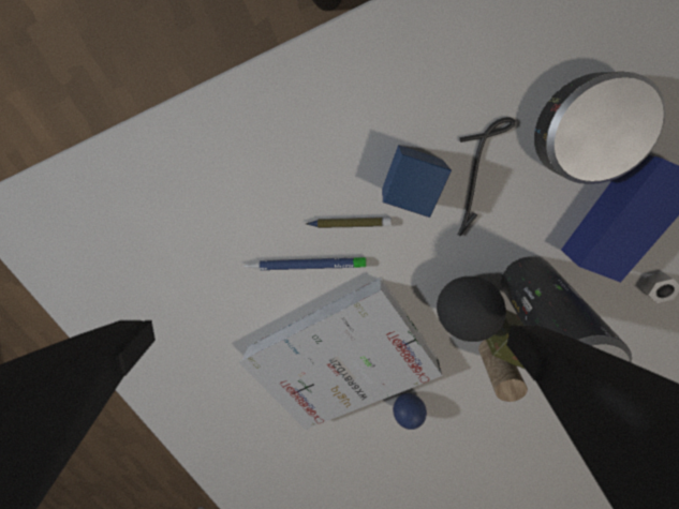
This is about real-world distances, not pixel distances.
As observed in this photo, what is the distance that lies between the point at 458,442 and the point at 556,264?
0.964ft

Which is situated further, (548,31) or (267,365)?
(267,365)

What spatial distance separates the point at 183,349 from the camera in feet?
1.538

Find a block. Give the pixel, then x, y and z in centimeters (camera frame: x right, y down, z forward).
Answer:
(415, 181), at (6.4, -6.1, 29.9)

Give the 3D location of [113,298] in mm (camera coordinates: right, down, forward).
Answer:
(-281, 55, 440)

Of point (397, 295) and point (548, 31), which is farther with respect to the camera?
point (397, 295)

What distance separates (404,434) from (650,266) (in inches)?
14.21

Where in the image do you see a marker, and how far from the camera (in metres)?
(309, 264), 0.382 metres

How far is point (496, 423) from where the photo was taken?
48.0 cm

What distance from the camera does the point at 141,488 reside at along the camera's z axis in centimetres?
222.8

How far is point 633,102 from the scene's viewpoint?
0.880 feet

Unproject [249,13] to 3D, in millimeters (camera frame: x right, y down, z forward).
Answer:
(-265, -708, 1044)

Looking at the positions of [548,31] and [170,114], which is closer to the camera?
[548,31]

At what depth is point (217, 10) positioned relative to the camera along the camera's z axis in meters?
1.048

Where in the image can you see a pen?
(351,222)

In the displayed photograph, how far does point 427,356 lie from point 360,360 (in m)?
0.076

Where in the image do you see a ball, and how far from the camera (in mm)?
(471,309), 332 mm

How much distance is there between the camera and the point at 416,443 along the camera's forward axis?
511 millimetres

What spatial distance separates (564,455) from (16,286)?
206.9cm

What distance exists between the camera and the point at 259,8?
3.400 ft

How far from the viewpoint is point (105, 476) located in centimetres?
220.3

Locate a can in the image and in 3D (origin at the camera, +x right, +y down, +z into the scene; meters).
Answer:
(557, 305), at (0.178, 0.042, 0.290)
